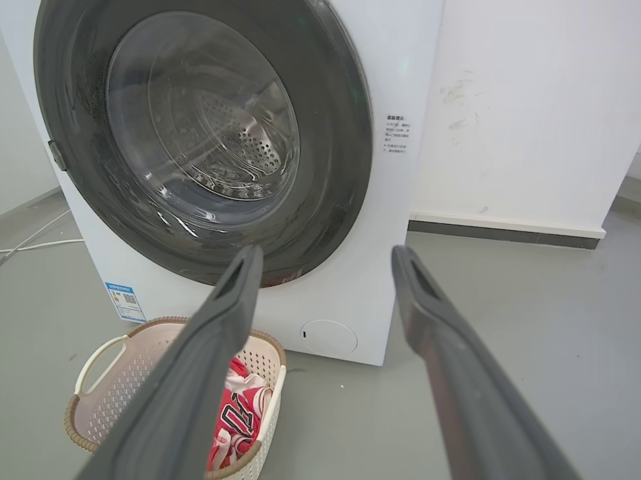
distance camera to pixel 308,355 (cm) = 72
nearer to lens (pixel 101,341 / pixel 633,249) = pixel 101,341
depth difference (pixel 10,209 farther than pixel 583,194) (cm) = 16
